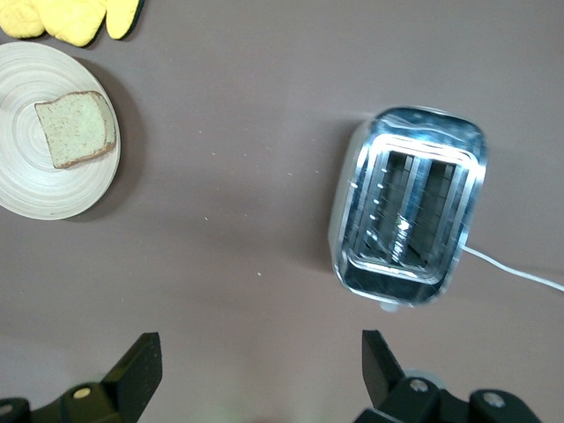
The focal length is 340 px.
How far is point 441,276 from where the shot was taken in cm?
42.8

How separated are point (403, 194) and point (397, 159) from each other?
0.04 m

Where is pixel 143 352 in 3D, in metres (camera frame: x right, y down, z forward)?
(-0.055, 0.054, 0.131)

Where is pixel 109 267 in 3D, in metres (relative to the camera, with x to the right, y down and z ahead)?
(-0.339, 0.106, 0.660)

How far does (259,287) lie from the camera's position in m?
0.64

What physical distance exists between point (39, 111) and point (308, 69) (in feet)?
1.54

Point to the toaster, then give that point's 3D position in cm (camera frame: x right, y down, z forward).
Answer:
(410, 216), at (15.4, 0.4, 41.5)

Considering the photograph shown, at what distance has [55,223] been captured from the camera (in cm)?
65.5

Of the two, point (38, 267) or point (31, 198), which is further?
point (38, 267)

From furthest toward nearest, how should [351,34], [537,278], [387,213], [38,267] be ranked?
1. [38,267]
2. [537,278]
3. [351,34]
4. [387,213]

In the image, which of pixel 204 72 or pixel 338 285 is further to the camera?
pixel 338 285

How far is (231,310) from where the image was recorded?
65.2 centimetres

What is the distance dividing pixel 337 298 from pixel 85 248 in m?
0.49

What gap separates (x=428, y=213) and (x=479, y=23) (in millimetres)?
331

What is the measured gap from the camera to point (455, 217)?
41.4 cm

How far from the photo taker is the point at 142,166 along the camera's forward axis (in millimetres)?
622

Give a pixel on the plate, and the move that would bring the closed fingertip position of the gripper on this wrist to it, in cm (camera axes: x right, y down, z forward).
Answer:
[35,189], offset (-45.4, -10.3, 46.8)

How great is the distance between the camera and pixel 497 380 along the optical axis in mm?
629

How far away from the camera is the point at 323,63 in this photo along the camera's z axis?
561 millimetres
